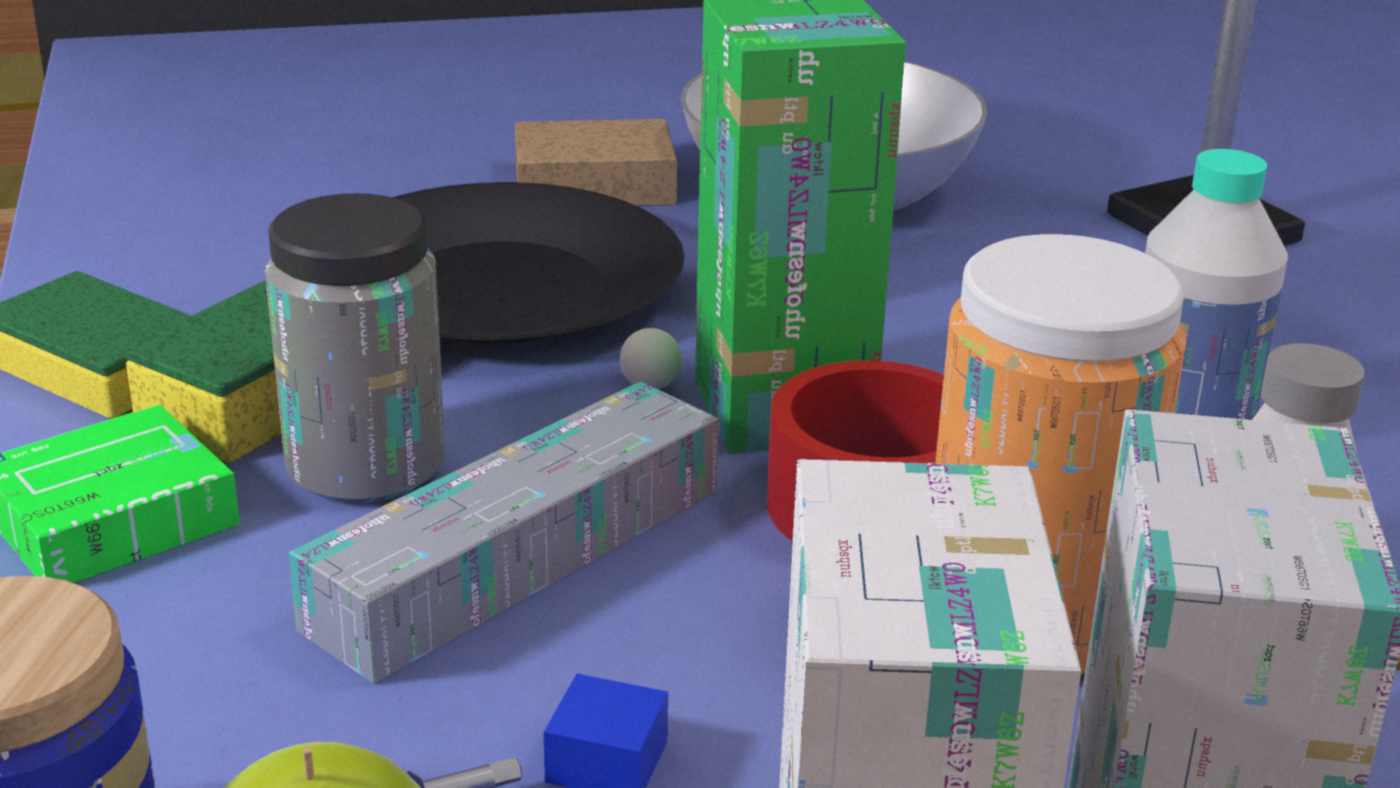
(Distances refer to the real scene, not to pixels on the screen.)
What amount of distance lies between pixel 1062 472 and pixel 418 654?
252 millimetres

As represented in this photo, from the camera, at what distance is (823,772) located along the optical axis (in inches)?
19.05

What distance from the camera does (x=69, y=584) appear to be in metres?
0.583

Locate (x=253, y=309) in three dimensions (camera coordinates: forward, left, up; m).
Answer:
(0.877, 0.211, 0.040)

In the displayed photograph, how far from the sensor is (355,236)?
29.95 inches

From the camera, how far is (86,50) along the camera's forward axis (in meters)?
1.319

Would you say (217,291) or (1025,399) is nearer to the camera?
(1025,399)

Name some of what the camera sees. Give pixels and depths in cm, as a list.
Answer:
- jar [356,346]: 76.3 cm
- sponge [79,338]: 87.2 cm

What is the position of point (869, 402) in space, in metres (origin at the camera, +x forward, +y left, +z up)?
(0.830, -0.076, -0.004)

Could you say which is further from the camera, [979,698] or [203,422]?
[203,422]

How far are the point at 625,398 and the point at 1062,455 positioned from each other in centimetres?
22.8

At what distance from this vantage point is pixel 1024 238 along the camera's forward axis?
69.4cm

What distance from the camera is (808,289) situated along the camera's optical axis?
0.816 m

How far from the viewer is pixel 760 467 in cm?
83.9

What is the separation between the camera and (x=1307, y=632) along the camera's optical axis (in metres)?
0.473

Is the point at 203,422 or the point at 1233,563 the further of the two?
the point at 203,422

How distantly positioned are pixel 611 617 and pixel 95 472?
22.7 centimetres

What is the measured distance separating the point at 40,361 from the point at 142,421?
99mm
